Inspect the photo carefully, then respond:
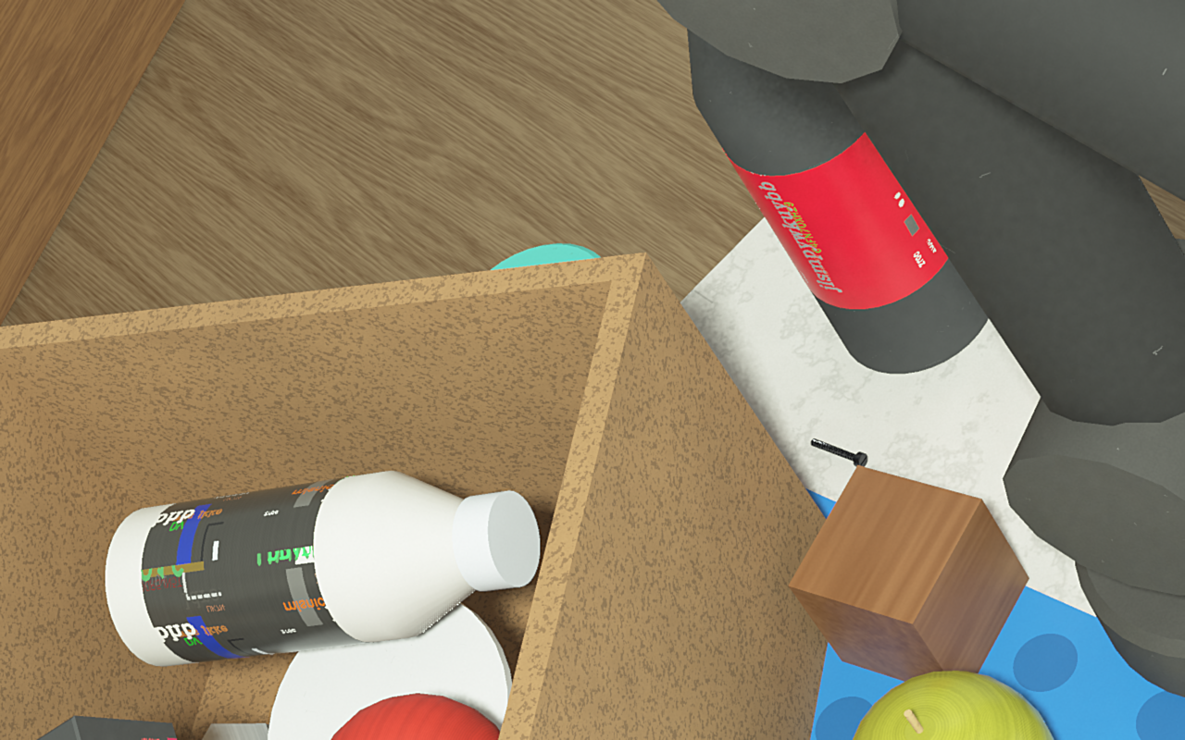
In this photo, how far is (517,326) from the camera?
0.933 metres

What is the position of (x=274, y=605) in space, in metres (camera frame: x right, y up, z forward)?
(-0.100, -0.074, 0.934)

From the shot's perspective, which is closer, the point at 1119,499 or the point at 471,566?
the point at 1119,499

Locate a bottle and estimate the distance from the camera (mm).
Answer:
(309, 566), 924 mm

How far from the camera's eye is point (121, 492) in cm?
107.3

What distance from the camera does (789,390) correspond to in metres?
1.079

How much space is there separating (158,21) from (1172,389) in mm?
1891

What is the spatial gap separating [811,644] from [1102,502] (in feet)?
0.526

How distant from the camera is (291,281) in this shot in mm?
2364

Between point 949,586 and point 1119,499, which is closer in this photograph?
point 1119,499

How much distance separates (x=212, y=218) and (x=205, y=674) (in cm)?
137.4

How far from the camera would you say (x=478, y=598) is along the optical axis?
1.076 metres

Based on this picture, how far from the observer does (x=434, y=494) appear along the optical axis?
92.7 centimetres

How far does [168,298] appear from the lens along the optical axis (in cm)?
241.6

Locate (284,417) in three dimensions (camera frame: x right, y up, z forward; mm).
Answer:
(-105, -16, 1007)

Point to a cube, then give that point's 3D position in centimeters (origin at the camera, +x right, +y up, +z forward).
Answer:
[909, 577], at (10.1, -6.6, 94.1)

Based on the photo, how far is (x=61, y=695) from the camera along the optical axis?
3.385 ft

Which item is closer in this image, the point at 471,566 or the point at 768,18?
the point at 768,18

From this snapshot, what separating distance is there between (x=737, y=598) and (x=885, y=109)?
233mm
